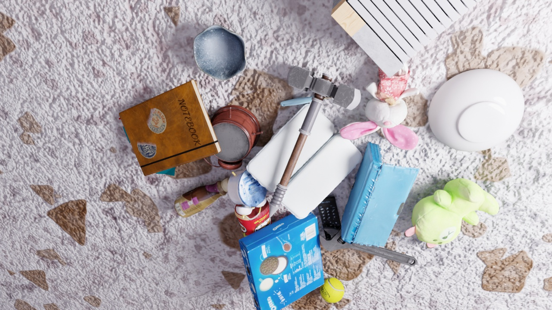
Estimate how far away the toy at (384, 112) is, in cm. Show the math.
Opposite edges: (406, 64), (406, 150)
True size ≈ 17.1 cm
Apparent size = 150 - 64 = 86 px
Focal length ≈ 400 px
Depth = focal length * true size / apparent size = 400 * 17.1 / 86 = 79.5 cm
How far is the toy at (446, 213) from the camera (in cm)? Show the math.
Opposite edges: (406, 236), (482, 190)
True size ≈ 20.1 cm
Apparent size = sqrt((482 - 406)^2 + (236 - 190)^2) = 89 px
Depth = focal length * true size / apparent size = 400 * 20.1 / 89 = 90.3 cm
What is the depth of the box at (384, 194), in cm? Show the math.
Opposite edges: (378, 145), (343, 241)
True size ≈ 23.2 cm
Apparent size = sqrt((378 - 343)^2 + (241 - 145)^2) = 102 px
Depth = focal length * true size / apparent size = 400 * 23.2 / 102 = 91.0 cm
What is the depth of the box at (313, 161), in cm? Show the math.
Opposite edges: (267, 190), (333, 124)
True size ≈ 20.5 cm
Apparent size = sqrt((333 - 267)^2 + (190 - 124)^2) = 93 px
Depth = focal length * true size / apparent size = 400 * 20.5 / 93 = 88.2 cm
